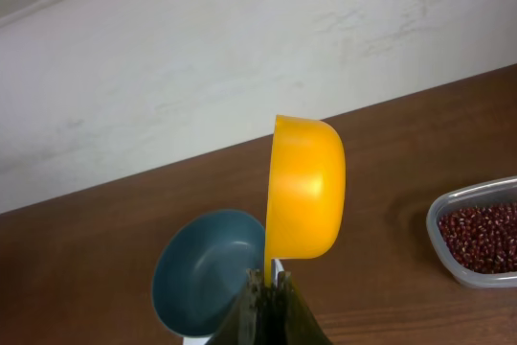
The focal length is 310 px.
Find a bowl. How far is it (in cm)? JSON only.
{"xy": [215, 248], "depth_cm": 47.3}
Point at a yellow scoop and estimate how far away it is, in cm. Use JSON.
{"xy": [313, 197], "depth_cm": 9.8}
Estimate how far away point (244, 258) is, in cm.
45.8
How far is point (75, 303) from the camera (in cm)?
55.6
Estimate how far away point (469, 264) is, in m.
0.357
